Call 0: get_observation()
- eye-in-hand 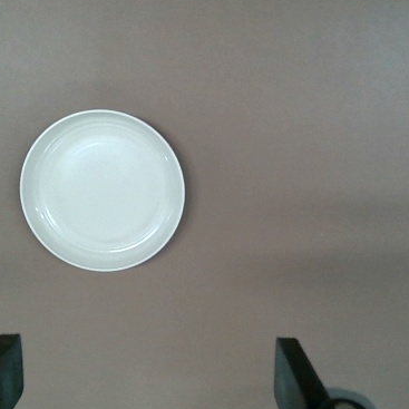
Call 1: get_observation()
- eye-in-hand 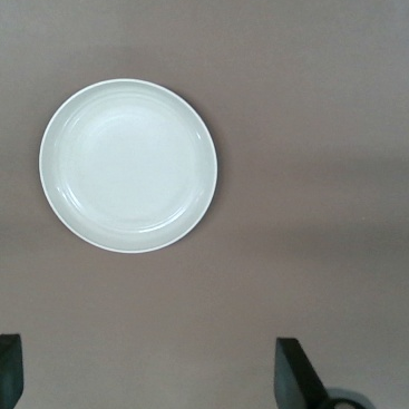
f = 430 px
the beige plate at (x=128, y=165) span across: 200 millimetres
